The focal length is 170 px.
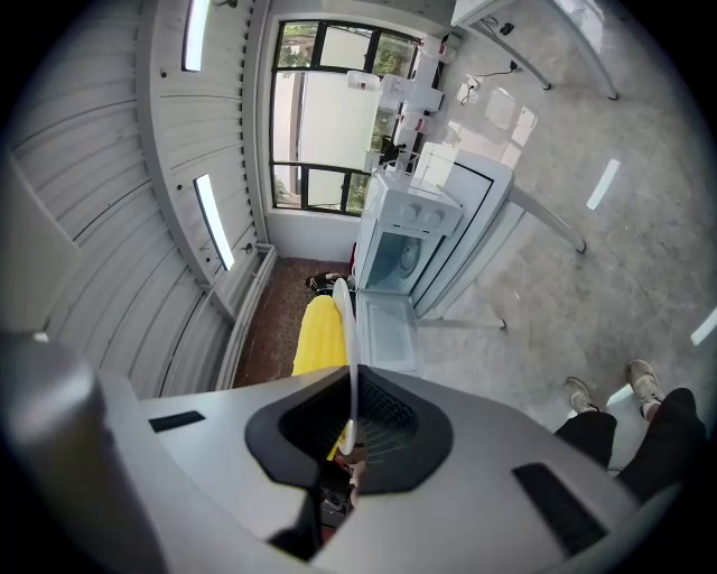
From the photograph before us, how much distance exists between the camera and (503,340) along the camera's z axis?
3.015 feet

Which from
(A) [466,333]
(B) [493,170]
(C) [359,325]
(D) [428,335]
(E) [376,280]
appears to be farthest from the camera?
(D) [428,335]

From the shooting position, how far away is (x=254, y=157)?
2.227 metres

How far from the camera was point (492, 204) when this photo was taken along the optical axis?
1.137 feet

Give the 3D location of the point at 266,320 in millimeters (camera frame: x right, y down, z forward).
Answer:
(-1692, 645, 2851)

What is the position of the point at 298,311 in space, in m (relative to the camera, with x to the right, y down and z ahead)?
(-1.141, 0.501, 3.113)

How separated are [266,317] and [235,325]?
668mm

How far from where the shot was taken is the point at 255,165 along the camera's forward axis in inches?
92.27

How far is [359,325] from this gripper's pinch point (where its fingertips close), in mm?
521

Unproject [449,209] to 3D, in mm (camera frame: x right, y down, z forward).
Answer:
(257, -213, 419)

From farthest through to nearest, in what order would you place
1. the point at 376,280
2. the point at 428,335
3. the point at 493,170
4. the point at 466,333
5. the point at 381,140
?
1. the point at 381,140
2. the point at 428,335
3. the point at 466,333
4. the point at 376,280
5. the point at 493,170

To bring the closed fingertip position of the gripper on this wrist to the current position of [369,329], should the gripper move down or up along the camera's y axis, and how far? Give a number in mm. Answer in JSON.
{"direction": "down", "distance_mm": 112}

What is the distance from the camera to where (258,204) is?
2.886 metres

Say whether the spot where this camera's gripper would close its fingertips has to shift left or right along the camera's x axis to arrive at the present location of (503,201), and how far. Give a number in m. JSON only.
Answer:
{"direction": "right", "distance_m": 0.379}

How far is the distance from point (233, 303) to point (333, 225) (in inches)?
98.35

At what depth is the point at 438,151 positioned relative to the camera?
0.558m

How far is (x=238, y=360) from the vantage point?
85.20 inches

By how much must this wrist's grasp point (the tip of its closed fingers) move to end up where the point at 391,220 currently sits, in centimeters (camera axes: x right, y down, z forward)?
(10.1, -23.6, 34.9)

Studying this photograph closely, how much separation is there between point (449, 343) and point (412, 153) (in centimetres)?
274.4

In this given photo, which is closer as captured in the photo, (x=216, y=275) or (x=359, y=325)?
(x=359, y=325)

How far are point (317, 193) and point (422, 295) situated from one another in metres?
3.393

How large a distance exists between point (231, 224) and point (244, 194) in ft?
2.293

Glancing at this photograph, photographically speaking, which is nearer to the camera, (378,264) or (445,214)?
(445,214)

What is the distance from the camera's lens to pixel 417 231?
51.2cm

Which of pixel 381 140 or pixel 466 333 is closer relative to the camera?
pixel 466 333

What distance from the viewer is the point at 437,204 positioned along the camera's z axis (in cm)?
41.1

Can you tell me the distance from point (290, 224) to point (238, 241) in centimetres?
115.0
